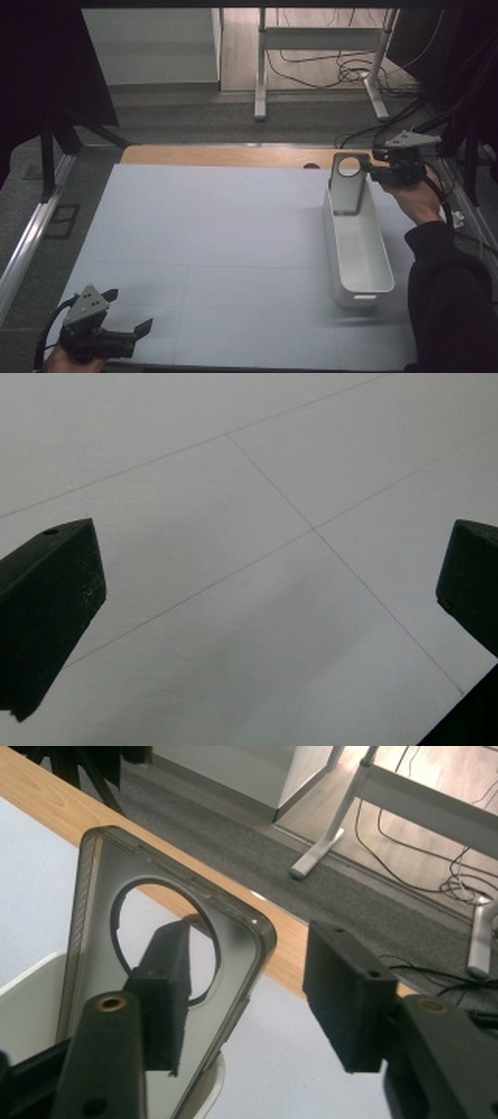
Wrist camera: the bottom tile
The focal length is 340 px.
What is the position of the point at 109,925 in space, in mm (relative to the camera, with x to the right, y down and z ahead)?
(-58, -3, 136)

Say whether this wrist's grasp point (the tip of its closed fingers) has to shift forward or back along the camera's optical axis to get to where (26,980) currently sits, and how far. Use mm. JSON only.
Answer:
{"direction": "forward", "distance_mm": 27}

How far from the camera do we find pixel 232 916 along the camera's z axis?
107 millimetres

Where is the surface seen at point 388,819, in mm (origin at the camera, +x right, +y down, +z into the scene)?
(776, -635, 1973)

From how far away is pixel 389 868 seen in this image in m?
1.678

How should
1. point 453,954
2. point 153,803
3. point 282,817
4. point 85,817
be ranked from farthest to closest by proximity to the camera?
point 282,817 → point 153,803 → point 453,954 → point 85,817

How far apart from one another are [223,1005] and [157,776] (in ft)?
6.111

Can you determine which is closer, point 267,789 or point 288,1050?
point 288,1050

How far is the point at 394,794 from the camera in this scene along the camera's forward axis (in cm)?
143.8

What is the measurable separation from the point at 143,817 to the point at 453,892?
1.480 meters

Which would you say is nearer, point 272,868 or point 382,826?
point 272,868

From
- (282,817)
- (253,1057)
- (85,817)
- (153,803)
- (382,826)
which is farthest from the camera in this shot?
(382,826)

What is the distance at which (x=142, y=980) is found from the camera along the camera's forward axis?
0.233 feet

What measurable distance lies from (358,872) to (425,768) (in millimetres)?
1554

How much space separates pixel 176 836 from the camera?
1443mm

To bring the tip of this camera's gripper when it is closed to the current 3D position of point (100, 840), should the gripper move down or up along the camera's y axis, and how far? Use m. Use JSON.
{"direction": "up", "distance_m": 0.039}

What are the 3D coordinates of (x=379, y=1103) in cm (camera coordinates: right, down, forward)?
(8.9, 11.9, 24.3)

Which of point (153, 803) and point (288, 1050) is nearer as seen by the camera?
point (288, 1050)

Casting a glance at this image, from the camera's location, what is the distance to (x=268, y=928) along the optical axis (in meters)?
0.106

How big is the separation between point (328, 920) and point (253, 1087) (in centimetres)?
115.9

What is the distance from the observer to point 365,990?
74 millimetres

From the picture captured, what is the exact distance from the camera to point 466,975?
1336 millimetres

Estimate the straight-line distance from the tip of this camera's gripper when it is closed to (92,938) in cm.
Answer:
7.3

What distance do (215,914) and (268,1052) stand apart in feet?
0.550

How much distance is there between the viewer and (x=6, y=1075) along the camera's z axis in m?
0.051

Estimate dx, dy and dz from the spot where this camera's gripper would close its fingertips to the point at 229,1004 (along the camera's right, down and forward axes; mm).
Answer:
(-5, 19, 8)

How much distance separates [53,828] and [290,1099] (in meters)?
0.379
